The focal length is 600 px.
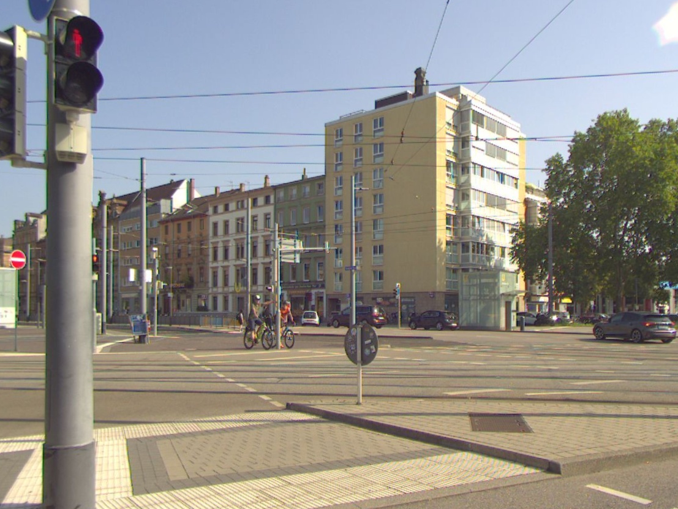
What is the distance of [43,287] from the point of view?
13.2ft

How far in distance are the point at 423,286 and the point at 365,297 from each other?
25.2 feet

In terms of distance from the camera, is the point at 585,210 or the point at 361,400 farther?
the point at 585,210

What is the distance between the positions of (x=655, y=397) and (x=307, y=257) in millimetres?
64747

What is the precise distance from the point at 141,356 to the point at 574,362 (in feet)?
38.8

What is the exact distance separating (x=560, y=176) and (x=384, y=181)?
714 inches

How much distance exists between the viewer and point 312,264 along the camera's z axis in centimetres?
7317

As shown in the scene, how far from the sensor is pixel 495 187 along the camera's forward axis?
2725 inches

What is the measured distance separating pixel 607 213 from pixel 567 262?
8.73 m

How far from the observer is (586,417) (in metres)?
7.09

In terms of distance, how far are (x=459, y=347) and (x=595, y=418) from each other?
47.1 ft

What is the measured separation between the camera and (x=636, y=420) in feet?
22.5

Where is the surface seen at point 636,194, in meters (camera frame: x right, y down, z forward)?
(25.46, -4.92, 52.22)

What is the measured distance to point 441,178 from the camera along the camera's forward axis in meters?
63.3

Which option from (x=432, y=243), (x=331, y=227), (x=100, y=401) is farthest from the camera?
(x=331, y=227)

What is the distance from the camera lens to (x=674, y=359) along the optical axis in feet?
54.2

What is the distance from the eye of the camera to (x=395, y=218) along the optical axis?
213 feet

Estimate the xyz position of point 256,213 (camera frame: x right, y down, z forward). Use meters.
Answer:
(-10.84, -5.18, 80.42)

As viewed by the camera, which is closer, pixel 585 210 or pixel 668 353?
pixel 668 353

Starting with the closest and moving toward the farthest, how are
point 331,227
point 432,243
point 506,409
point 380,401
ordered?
point 506,409, point 380,401, point 432,243, point 331,227

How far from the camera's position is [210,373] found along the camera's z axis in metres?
12.7

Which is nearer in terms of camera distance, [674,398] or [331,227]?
[674,398]

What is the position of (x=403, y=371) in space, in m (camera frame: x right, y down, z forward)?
(1.44, 2.48, 13.15)
